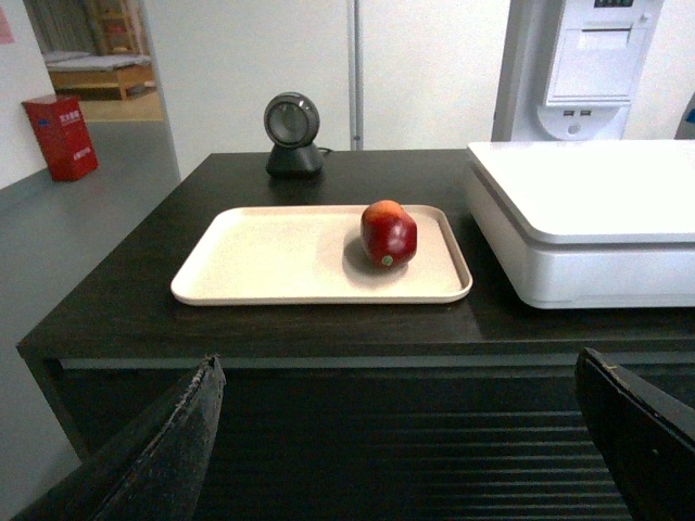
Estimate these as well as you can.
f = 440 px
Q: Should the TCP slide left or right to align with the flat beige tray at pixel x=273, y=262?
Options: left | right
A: left
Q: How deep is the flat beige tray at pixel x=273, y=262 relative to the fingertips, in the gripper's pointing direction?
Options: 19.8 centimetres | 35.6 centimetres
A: 35.6 centimetres
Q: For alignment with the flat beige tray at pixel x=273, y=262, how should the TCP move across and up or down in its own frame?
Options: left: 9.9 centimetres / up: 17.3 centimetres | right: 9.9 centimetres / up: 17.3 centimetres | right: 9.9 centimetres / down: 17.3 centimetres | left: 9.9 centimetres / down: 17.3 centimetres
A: left: 9.9 centimetres / down: 17.3 centimetres
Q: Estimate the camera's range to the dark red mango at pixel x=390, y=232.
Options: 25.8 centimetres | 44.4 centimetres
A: 44.4 centimetres
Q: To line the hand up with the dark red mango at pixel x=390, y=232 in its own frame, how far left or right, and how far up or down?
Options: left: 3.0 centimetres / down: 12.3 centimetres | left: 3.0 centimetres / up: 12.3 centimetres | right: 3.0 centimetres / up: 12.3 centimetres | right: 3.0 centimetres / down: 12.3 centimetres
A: right: 3.0 centimetres / down: 12.3 centimetres
